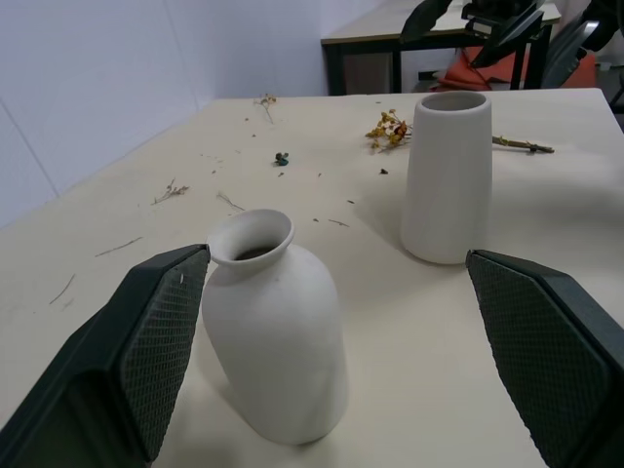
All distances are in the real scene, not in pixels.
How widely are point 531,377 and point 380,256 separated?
266 millimetres

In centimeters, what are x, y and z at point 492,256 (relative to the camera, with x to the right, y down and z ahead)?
(4.4, 0.5, 9.4)

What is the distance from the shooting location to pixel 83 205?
529 mm

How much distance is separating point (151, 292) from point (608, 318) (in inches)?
3.22

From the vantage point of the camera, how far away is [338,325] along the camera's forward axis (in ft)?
0.636

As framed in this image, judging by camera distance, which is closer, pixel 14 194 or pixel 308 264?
pixel 308 264

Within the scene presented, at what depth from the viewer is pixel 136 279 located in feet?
0.242

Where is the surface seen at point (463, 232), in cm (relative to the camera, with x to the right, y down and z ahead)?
(11.7, -0.2, 29.8)

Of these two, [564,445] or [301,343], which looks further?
[301,343]

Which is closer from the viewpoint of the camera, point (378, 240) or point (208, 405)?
point (208, 405)

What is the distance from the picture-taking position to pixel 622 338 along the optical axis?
0.063m

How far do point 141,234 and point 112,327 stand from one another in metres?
0.405

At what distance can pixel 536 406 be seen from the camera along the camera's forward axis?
0.073 metres

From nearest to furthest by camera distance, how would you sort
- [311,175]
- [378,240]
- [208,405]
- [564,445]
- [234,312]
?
1. [564,445]
2. [234,312]
3. [208,405]
4. [378,240]
5. [311,175]

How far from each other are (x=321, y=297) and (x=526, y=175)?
34.6 cm

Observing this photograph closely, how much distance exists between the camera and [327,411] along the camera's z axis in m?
0.203

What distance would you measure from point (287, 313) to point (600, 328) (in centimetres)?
12.2

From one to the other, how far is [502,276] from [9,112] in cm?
61.9

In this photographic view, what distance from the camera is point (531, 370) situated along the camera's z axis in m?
0.075

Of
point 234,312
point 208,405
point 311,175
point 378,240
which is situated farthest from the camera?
point 311,175

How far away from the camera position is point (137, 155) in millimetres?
666

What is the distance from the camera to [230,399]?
0.238 m

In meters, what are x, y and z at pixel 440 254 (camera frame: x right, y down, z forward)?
(0.103, 0.016, 0.310)
